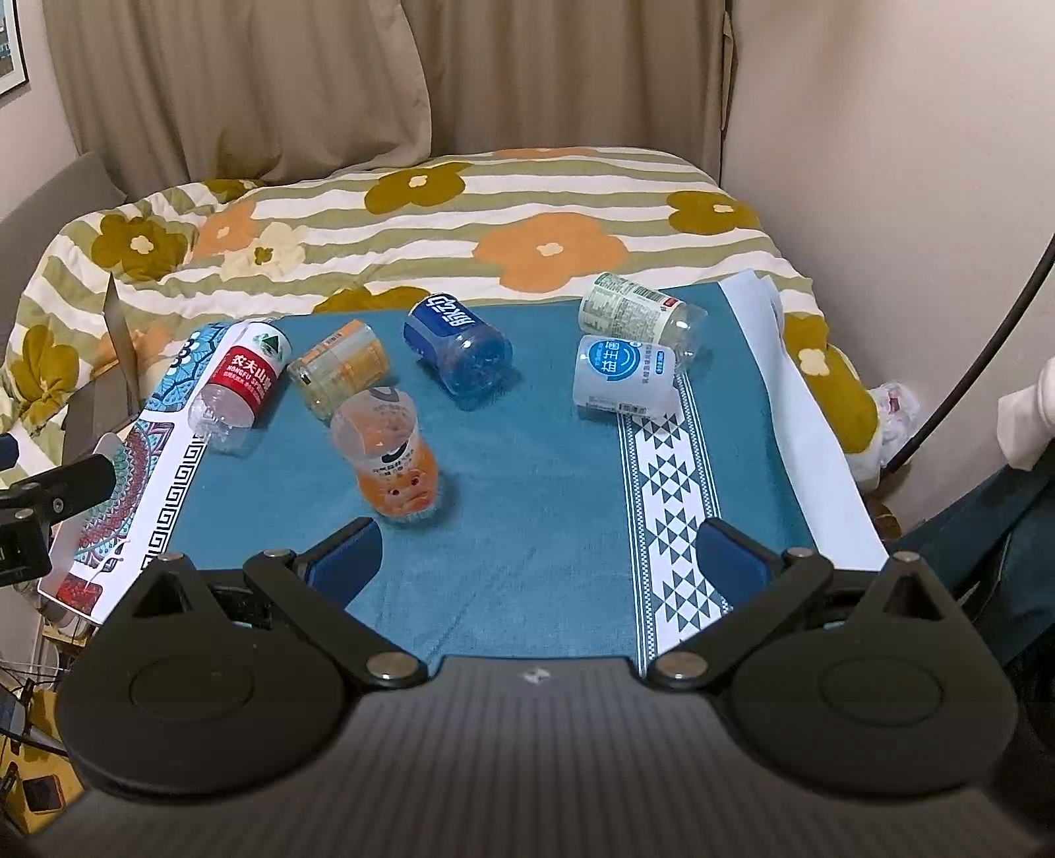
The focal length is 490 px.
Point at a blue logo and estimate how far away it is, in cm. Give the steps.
Location: (613, 358)
Endpoints: (589, 360), (640, 360)
Size in pixels = 640 − 589 = 51 px
Actual size ≈ 3.8 cm
Depth = focal length × actual size / size in pixels = 490 × 3.8 / 51 = 36.5 cm
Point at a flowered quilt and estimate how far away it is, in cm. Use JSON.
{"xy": [514, 224], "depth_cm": 97.2}
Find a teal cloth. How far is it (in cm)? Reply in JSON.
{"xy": [525, 561], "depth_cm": 32.4}
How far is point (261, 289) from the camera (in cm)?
89.9
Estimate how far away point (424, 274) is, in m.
0.88
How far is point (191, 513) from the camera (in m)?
0.35
